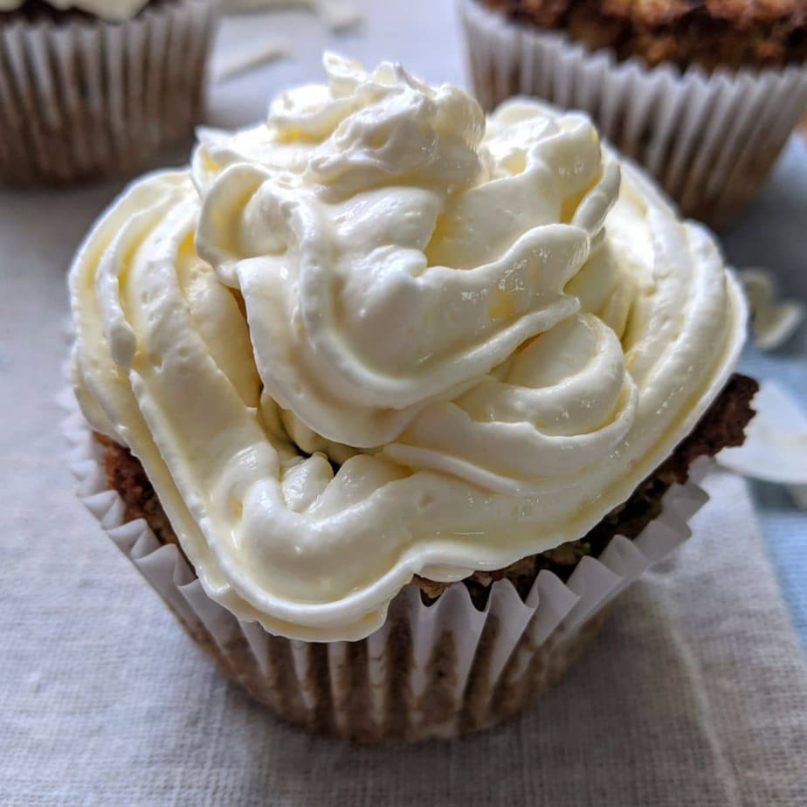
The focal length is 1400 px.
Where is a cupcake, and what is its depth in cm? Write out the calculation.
Location: (398, 396)
Edges: (100, 517), (723, 265)
Size in pixels = √((723 - 100)² + (517 - 265)²) = 672 px
Physical size ≈ 6.4 cm
Distance from the camera = focal length · physical size / size in pixels = 1400 · 6.4 / 672 = 13.3 cm
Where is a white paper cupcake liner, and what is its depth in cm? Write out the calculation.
Location: (415, 636)
Edges: (109, 535), (581, 644)
Size in pixels = √((581 - 109)² + (644 - 535)²) = 484 px
Physical size ≈ 5.0 cm
Distance from the camera = focal length · physical size / size in pixels = 1400 · 5.0 / 484 = 14.5 cm
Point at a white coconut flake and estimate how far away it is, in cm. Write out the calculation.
Location: (769, 309)
Edges: (751, 267), (783, 343)
Size in pixels = √((783 - 751)² + (343 - 267)²) = 82 px
Physical size ≈ 1.3 cm
Distance from the camera = focal length · physical size / size in pixels = 1400 · 1.3 / 82 = 22.2 cm
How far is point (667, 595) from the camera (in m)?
0.166
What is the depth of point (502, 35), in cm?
22.1
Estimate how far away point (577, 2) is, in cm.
21.3
